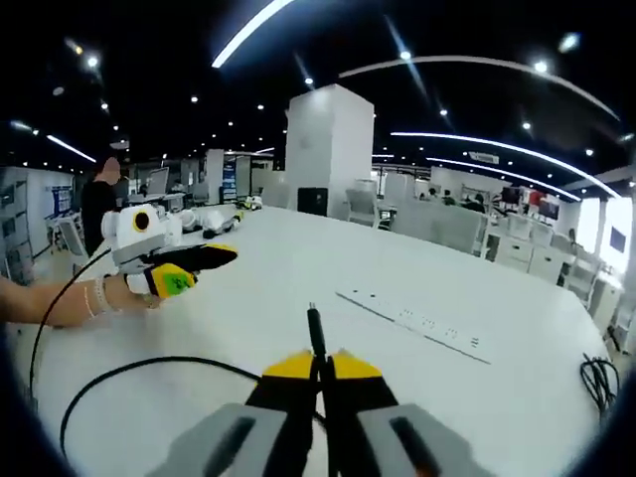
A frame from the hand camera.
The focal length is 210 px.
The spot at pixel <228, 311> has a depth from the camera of 295mm.
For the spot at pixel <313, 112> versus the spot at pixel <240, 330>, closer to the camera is the spot at pixel <240, 330>.
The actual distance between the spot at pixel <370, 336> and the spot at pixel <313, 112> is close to 3281mm.
